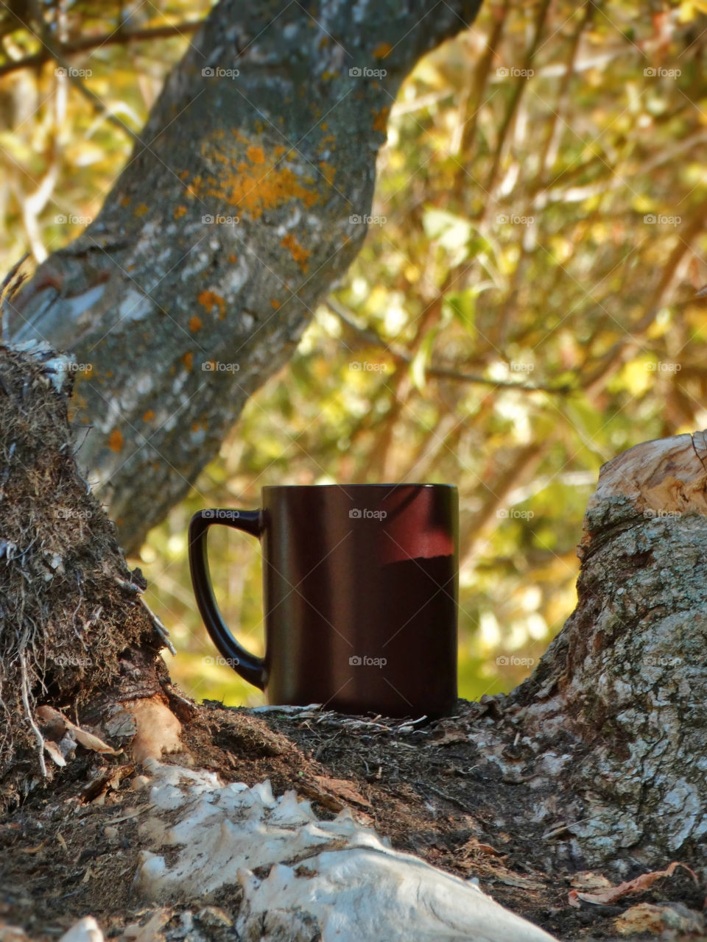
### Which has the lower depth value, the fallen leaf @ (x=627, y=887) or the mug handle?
the fallen leaf

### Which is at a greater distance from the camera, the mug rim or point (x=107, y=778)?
the mug rim

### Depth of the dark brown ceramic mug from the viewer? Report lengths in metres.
0.559 meters

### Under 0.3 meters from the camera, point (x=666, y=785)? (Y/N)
N

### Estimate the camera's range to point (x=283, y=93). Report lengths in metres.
0.782 meters

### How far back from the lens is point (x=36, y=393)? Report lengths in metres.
0.500 meters

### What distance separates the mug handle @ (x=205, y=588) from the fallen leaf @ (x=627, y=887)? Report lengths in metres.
0.218 meters

